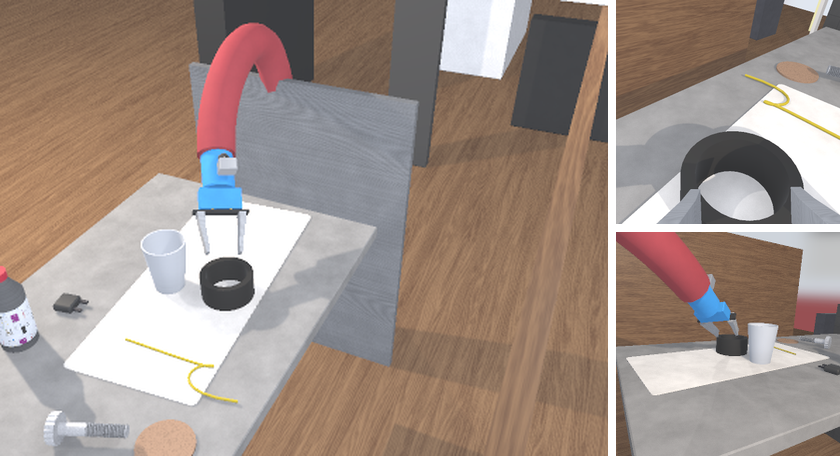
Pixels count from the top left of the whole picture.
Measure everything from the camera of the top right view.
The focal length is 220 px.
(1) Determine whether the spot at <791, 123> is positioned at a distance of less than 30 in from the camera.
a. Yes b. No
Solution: a. Yes
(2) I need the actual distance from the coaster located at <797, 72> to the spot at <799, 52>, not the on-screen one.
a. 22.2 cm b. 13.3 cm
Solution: b. 13.3 cm
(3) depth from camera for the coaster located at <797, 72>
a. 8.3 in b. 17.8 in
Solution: b. 17.8 in
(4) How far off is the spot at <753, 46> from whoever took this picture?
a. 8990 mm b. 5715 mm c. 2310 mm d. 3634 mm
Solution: c. 2310 mm
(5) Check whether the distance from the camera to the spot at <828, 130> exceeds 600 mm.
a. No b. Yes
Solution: a. No
